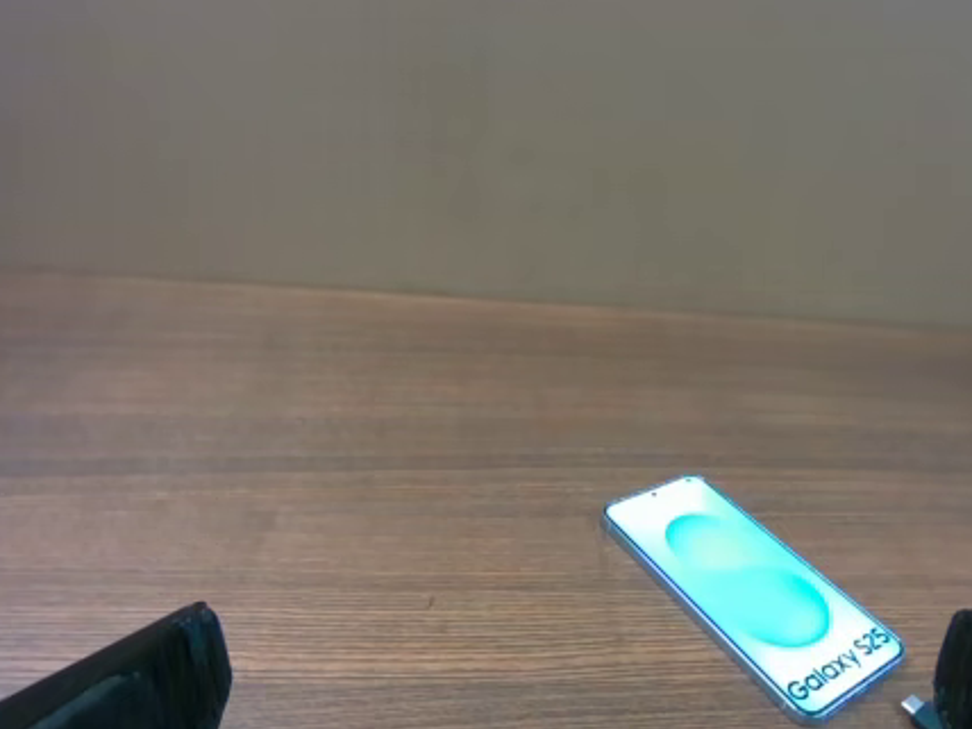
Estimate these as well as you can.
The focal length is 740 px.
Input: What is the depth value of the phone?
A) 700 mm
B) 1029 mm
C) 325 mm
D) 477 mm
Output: C
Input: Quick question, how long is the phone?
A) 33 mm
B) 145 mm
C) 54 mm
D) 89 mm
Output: B
